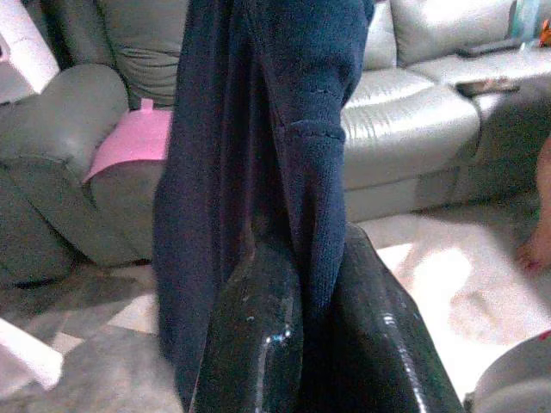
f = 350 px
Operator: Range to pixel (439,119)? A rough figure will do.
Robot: 971 mm.
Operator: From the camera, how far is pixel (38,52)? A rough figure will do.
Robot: 1038 mm.
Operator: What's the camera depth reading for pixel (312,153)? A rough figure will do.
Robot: 68 mm.
